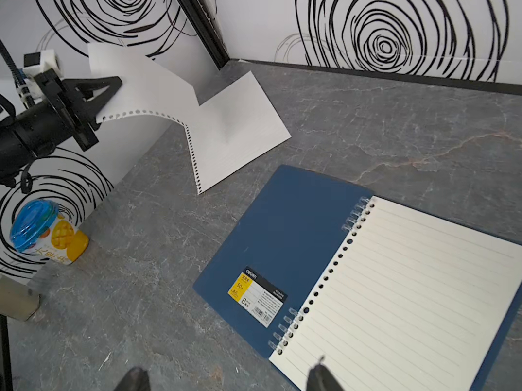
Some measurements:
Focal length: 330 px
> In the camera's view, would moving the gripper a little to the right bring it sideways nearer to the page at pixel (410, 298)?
Yes.
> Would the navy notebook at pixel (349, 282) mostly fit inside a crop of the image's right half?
Yes.
